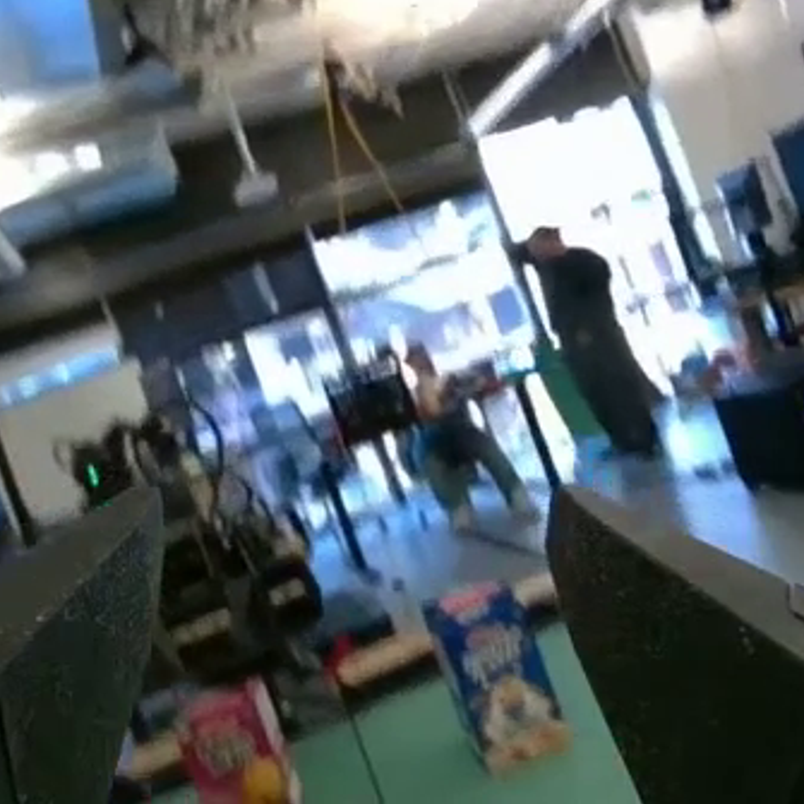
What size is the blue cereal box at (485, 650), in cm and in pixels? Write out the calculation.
Actual span: about 14.1 cm
Endpoints: (463, 589), (527, 760)
Span in pixels = sqrt((527 - 463)^2 + (760 - 589)^2) = 183 px
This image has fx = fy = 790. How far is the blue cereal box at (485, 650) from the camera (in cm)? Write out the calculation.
Distance = focal length * actual span / span in pixels = 790 * 14.1 / 183 = 60.9 cm
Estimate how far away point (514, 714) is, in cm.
62.3
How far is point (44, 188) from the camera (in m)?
3.83
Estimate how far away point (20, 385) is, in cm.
447.4
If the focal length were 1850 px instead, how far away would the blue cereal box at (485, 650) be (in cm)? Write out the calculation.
Distance = focal length * actual span / span in pixels = 1850 * 14.1 / 183 = 142.5 cm
